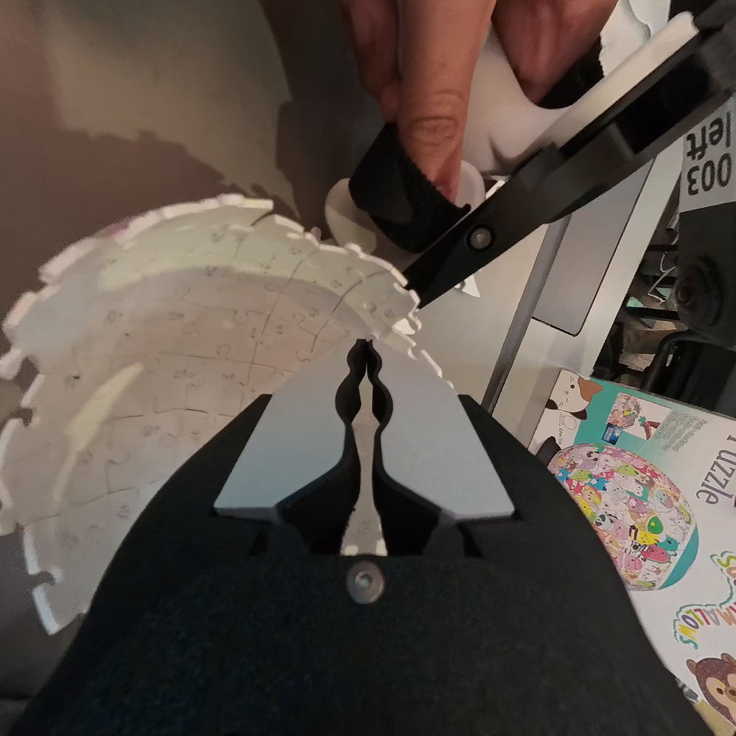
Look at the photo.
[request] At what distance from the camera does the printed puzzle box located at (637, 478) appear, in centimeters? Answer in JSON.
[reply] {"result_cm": 26.3}
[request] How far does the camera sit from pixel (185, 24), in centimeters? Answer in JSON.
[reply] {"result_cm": 10.9}
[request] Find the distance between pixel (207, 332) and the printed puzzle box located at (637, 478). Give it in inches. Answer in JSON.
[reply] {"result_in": 13.5}
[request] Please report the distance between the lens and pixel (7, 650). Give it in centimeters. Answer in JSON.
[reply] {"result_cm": 14.2}
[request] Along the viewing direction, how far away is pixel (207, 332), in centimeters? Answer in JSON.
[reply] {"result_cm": 12.8}
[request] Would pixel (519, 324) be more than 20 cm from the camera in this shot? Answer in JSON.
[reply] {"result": true}
